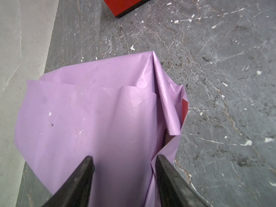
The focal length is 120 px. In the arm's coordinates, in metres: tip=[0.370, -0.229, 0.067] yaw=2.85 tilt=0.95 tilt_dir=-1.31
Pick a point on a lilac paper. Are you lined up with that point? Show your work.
Lilac paper: at (96, 115)
Going straight down, the gripper lands at: (124, 165)
Error right in the picture ≈ -0.020 m
Error up in the picture ≈ 0.038 m
Picture right, in the arm's axes = (cos(yaw), sin(yaw)) = (cos(2.85), sin(2.85)) = (-0.958, 0.287)
Picture up, in the arm's axes = (-sin(yaw), cos(yaw)) = (-0.287, -0.958)
Move = error right × picture right + error up × picture up = -0.020 × (-0.958, 0.287) + 0.038 × (-0.287, -0.958) = (0.008, -0.042) m
Target = tip + move = (0.370, -0.229) + (0.008, -0.042) = (0.378, -0.271) m
Length of the move = √(0.008² + (-0.042)²) = 0.043 m
Lined up (within 0.02 m)? 0.043 ≥ 0.02, so no
